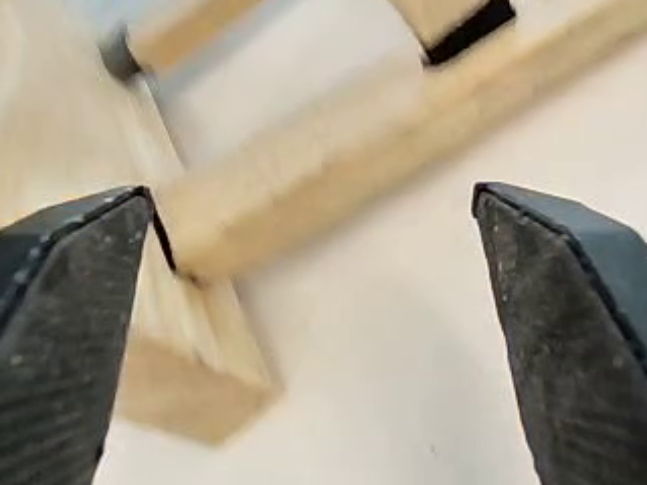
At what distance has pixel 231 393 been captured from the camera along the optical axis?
6.77 inches

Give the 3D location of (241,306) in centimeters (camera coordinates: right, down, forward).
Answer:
(-2.7, 2.0, 20.0)

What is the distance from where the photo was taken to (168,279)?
179 millimetres

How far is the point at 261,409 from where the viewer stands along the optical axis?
177 mm

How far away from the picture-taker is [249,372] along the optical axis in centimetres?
17.6

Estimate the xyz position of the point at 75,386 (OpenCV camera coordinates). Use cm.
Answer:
(-3.0, 1.7, 7.5)

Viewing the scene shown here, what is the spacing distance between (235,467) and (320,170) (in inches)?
3.37

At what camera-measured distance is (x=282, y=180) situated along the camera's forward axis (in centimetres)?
18.4

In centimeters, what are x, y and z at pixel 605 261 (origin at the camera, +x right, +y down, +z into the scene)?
(3.0, 0.2, 6.8)

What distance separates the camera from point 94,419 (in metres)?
0.082

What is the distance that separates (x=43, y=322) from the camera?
65 mm

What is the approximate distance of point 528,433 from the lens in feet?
0.290

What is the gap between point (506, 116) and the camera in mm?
181
